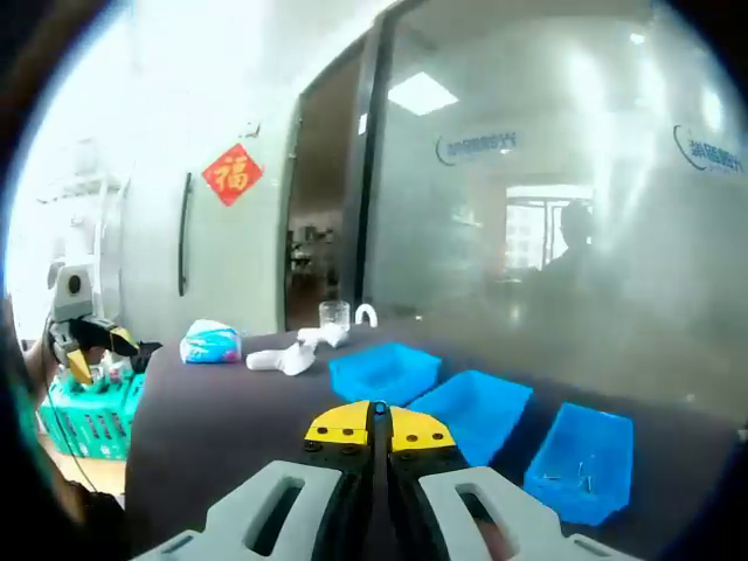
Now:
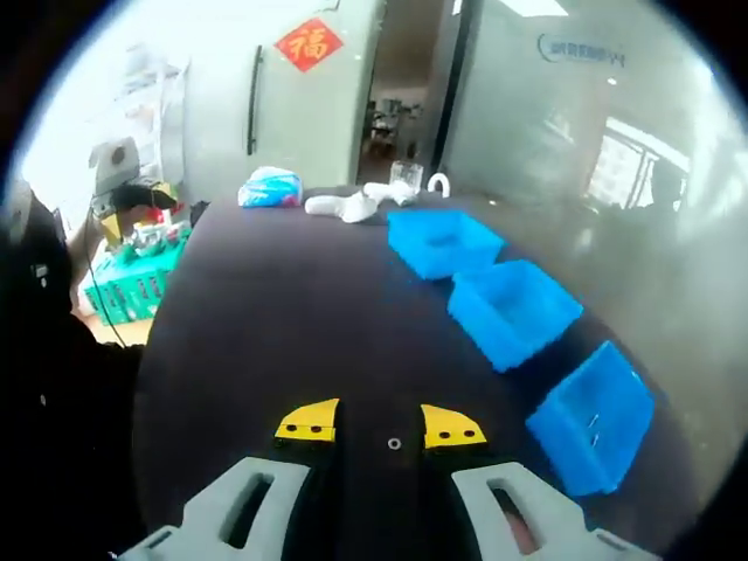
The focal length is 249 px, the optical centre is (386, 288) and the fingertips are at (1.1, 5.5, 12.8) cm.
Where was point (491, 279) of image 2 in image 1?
[440, 399]
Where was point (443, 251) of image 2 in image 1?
[388, 385]
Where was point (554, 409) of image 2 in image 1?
[538, 479]
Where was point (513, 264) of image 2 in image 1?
[456, 379]
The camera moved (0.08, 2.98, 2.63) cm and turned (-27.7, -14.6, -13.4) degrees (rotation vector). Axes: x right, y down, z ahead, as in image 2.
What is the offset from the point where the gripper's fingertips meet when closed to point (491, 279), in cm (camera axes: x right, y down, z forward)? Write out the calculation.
Same point in image 1: (440, 399)
Lens distortion: too large to triangulate
Estimated depth ≈ 30.4 cm
Right of the camera ≈ 13.7 cm
Down from the camera ≈ -1.1 cm
Offset = (right, down, depth) - fingertips = (13.7, -1.1, 30.4) - (1.1, 5.5, 12.8) = (12.6, -6.6, 17.6) cm
Would the fingertips close on that exact spot? no
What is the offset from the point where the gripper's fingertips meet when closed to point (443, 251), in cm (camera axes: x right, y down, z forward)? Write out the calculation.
Same point in image 1: (388, 385)
Lens distortion: too large to triangulate
Estimated depth ≈ 31.3 cm
Right of the camera ≈ 7.4 cm
Down from the camera ≈ -4.8 cm
Offset = (right, down, depth) - fingertips = (7.4, -4.8, 31.3) - (1.1, 5.5, 12.8) = (6.3, -10.3, 18.5) cm
Would the fingertips close on that exact spot? no
